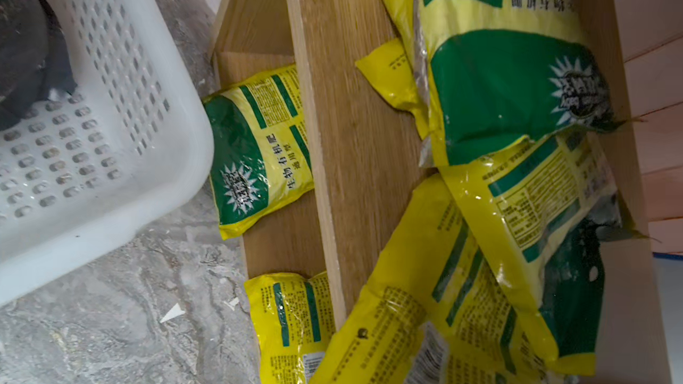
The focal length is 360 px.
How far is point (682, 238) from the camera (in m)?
0.469
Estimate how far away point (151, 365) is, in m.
0.276
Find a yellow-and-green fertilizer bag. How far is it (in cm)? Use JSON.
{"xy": [263, 178], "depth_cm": 27.5}
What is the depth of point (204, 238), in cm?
30.0
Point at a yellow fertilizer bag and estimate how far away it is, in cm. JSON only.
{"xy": [291, 305], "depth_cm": 28.5}
